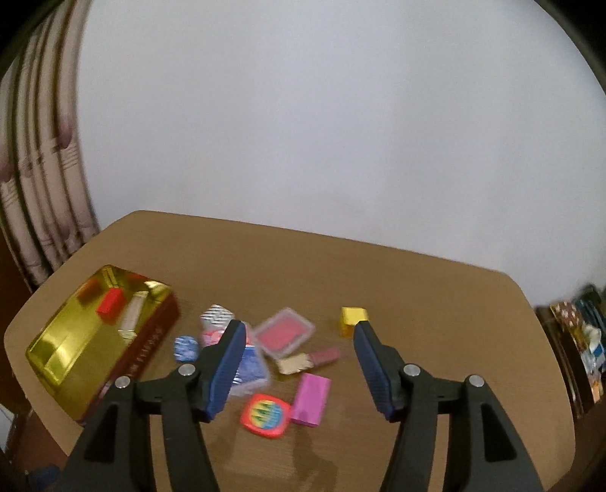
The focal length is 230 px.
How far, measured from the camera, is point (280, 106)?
1.383ft

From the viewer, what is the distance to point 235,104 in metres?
0.424

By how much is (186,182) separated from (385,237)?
1.765ft

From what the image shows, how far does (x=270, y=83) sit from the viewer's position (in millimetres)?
393

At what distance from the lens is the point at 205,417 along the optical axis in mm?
60

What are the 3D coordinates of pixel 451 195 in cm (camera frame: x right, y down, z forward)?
(37.0, -14.0, 45.5)

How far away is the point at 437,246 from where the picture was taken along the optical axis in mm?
530

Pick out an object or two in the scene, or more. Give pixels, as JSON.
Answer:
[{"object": "pink insert", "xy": [284, 336]}]

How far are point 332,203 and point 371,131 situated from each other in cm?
19.1

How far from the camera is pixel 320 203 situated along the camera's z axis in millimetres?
533

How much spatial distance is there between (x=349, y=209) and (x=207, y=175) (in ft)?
1.182

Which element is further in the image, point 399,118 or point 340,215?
point 340,215

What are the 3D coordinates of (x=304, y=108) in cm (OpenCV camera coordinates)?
(1.5, -30.6, 41.7)

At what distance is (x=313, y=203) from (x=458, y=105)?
428 mm

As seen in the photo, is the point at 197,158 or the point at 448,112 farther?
the point at 197,158

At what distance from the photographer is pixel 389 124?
406 mm

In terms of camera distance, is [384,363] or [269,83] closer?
[384,363]

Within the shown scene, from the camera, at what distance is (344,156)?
18.23 inches
